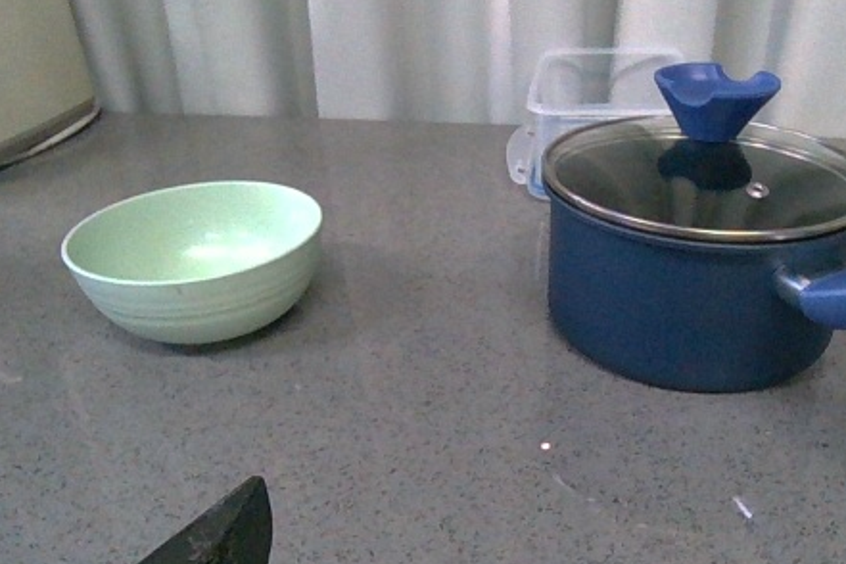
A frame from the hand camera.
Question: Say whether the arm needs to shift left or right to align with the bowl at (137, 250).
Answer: Hmm, left.

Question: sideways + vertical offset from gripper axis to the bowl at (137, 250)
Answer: Move the gripper 22.3 cm left and 11.2 cm down.

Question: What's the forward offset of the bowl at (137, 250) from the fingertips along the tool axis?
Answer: Estimated 32.6 cm.

